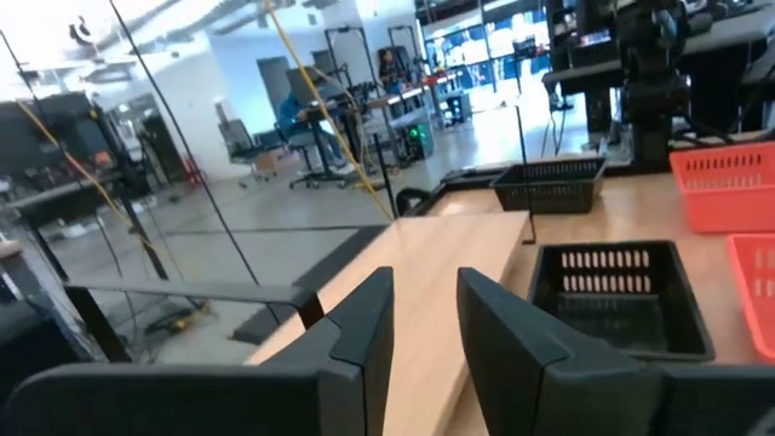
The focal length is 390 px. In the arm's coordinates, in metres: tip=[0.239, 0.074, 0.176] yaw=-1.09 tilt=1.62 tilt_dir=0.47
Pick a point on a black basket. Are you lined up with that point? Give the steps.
Black basket: at (612, 288)
Where the gripper would land if lowered vertically: below the picture
Error right in the picture ≈ 0.169 m
Error up in the picture ≈ 0.253 m
Picture right, in the arm's axes = (cos(yaw), sin(yaw)) = (cos(-1.09), sin(-1.09)) = (0.462, -0.887)
Picture up, in the arm's axes = (-sin(yaw), cos(yaw)) = (0.887, 0.462)
Move = error right × picture right + error up × picture up = 0.169 × (0.462, -0.887) + 0.253 × (0.887, 0.462) = (0.302, -0.033) m
Target = tip + move = (0.239, 0.074) + (0.302, -0.033) = (0.541, 0.041) m
Distance to move = √(0.302² + (-0.033)²) = 0.304 m
Lined up (within 0.02 m)? 0.304 ≥ 0.02, so no
